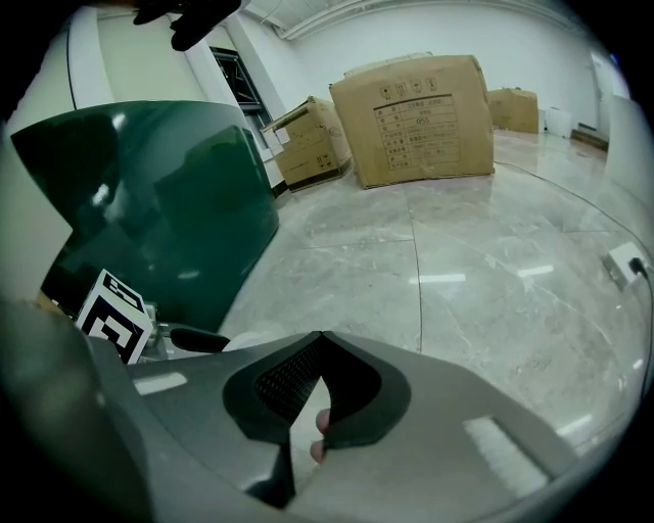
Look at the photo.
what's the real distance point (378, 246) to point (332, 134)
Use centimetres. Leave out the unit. 89.2
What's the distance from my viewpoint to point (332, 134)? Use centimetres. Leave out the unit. 82.8
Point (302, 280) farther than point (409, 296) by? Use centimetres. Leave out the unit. 12.6
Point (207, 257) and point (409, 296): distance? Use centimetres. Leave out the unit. 43.9
